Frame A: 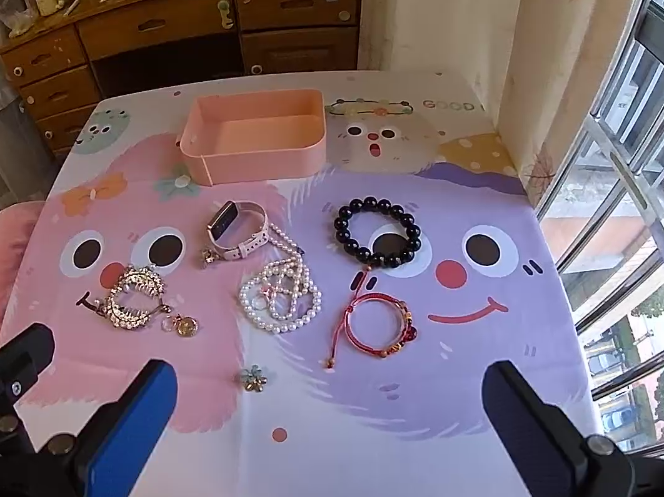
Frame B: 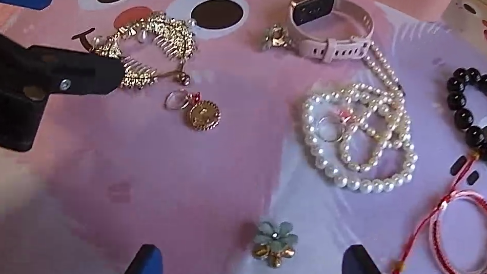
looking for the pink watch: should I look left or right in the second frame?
right
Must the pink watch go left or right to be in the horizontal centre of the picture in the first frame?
right
